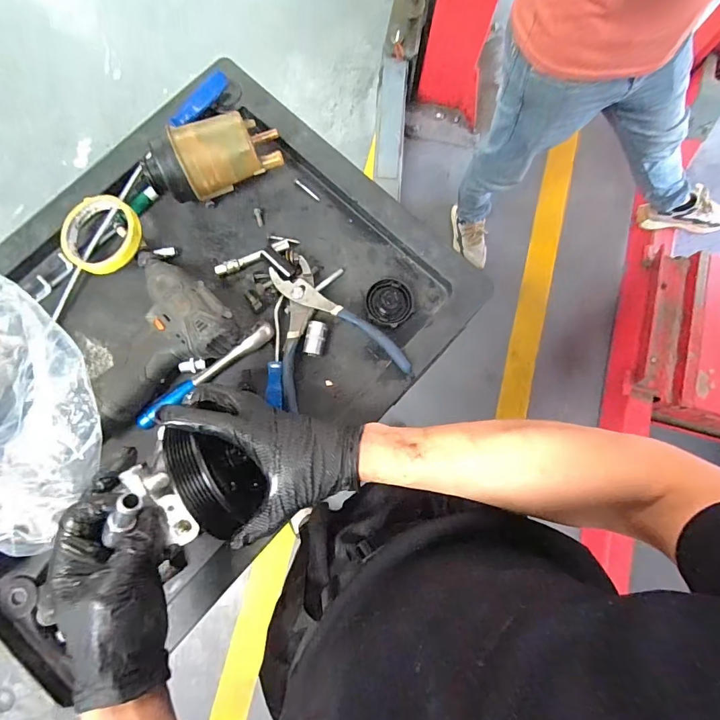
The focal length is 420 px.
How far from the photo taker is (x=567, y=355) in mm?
1485

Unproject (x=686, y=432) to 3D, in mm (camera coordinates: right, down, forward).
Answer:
(1074, 240, 1385)

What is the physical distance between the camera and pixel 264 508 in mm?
370

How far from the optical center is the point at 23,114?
5.176ft

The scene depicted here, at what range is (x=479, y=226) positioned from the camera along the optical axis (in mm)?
1423

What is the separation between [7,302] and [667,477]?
0.61 m

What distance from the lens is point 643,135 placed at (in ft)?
3.13

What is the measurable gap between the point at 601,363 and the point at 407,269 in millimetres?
1240

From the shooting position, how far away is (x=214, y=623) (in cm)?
130.7

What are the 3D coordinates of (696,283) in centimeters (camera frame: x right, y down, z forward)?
(104.7, -24.0, 130.9)

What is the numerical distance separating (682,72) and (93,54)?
1959 millimetres

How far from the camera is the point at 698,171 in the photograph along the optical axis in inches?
64.08

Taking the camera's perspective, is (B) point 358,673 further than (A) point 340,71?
No

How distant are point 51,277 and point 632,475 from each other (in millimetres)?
639

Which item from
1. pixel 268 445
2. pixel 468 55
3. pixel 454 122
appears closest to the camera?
pixel 268 445

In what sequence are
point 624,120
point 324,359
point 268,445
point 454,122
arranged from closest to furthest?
1. point 268,445
2. point 324,359
3. point 624,120
4. point 454,122

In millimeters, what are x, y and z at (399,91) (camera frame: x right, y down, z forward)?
(137, -921, 1438)

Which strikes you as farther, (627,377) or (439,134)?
(439,134)

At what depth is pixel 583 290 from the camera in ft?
5.23

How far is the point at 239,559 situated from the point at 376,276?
1.161ft

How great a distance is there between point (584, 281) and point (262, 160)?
147.2cm

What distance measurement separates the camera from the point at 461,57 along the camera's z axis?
1.44 meters

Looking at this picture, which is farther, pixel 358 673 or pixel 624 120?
pixel 624 120
